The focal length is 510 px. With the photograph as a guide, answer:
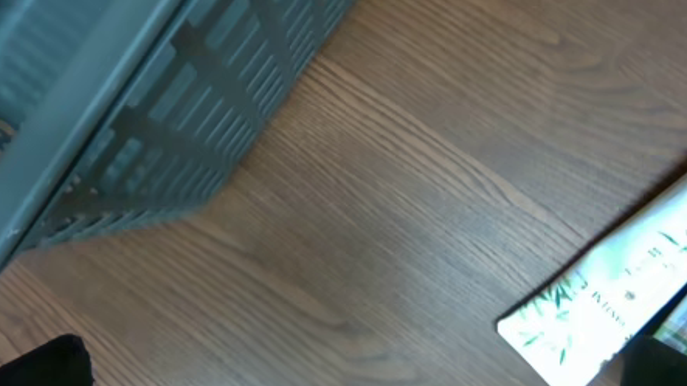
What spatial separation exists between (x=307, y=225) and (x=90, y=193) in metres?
0.223

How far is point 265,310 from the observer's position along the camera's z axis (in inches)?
15.68

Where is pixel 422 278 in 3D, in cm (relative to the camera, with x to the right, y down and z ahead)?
(6.1, 6.6, 39.2)

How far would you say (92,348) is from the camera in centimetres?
40.6

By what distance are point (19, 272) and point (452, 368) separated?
14.11 inches

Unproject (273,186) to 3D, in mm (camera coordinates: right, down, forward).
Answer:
(-56, -5, 406)

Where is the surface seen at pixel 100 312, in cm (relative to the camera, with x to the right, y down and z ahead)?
(-19.7, 9.6, 40.8)

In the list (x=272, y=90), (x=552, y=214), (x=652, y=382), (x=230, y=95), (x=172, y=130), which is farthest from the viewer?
(x=552, y=214)

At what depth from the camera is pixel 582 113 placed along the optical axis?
15.55 inches

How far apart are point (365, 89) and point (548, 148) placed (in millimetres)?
152

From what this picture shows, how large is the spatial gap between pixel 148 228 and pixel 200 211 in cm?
4.6

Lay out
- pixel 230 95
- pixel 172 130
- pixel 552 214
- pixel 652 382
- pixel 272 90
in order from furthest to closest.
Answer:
1. pixel 552 214
2. pixel 272 90
3. pixel 230 95
4. pixel 172 130
5. pixel 652 382

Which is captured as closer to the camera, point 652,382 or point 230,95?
point 652,382

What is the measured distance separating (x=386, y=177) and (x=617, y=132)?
0.607ft

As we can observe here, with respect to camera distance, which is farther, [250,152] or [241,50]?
[250,152]

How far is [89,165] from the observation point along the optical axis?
174 millimetres

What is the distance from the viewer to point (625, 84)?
15.55 inches

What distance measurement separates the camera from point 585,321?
0.356m

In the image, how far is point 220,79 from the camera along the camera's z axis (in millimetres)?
234

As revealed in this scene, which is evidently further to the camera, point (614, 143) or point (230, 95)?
point (614, 143)

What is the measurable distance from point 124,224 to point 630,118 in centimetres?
37.1

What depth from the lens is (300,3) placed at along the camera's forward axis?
26.2cm

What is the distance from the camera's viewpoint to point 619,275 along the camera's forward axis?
0.353 metres
